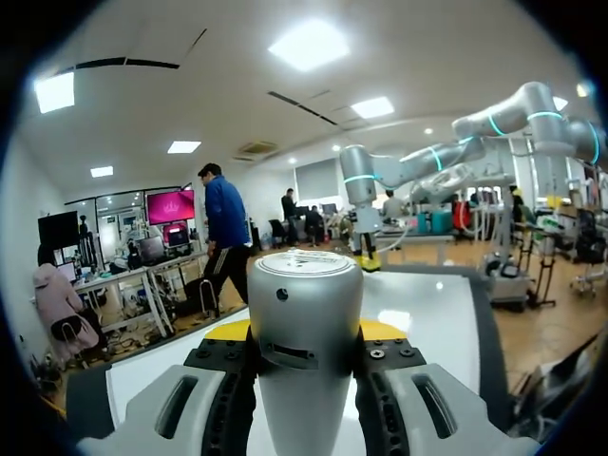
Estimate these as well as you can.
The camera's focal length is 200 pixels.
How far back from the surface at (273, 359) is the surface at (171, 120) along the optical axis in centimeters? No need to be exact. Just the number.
202
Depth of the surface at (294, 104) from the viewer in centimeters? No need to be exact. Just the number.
256
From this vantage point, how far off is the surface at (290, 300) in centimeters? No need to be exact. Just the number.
7
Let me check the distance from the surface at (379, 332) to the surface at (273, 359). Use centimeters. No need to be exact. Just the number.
5
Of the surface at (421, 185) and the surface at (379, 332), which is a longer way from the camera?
surface at (421, 185)
